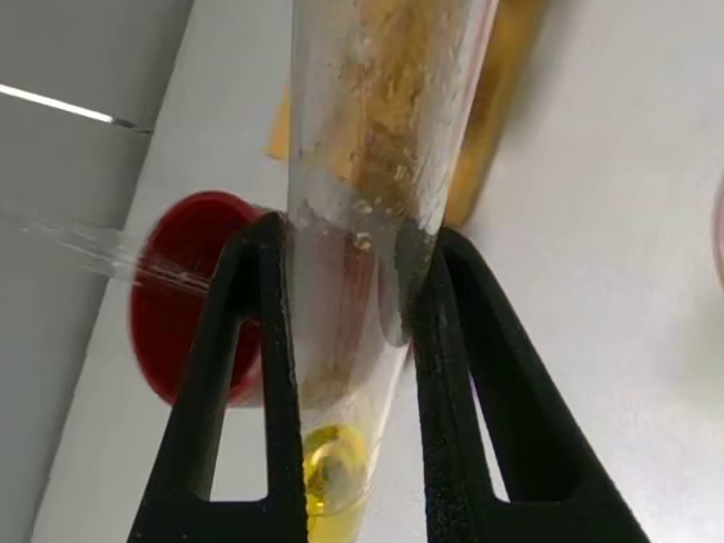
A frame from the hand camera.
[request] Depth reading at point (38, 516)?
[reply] About 51 centimetres
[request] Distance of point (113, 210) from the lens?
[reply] About 48 centimetres
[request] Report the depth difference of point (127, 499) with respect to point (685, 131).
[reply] About 16 centimetres
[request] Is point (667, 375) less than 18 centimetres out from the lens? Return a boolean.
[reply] False
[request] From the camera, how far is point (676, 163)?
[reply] About 30 centimetres
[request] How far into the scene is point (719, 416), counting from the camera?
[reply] About 28 centimetres
